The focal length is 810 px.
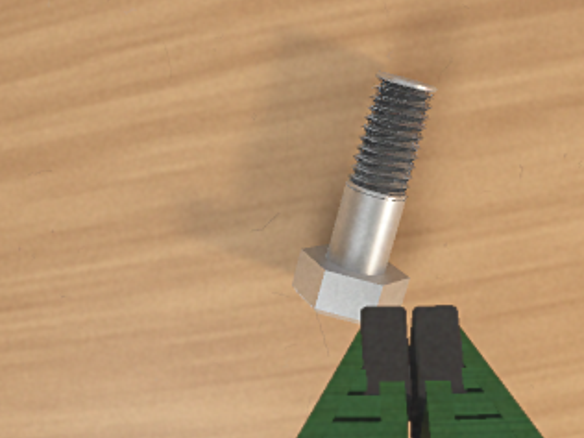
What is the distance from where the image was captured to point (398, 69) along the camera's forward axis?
206 millimetres

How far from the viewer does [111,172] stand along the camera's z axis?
0.221m

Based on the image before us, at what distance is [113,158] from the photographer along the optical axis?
0.722 feet

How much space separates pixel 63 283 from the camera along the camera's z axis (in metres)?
0.230

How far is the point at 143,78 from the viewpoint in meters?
0.214

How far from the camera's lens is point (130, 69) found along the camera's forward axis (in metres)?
0.214

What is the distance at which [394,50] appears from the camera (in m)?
0.205
